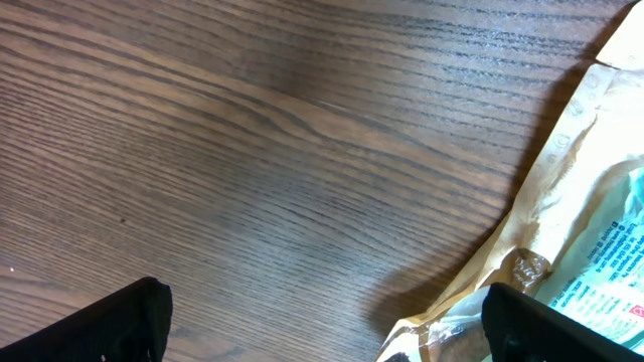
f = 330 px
Distance from the claw tips to the beige packet is estimated at 4.8 inches.
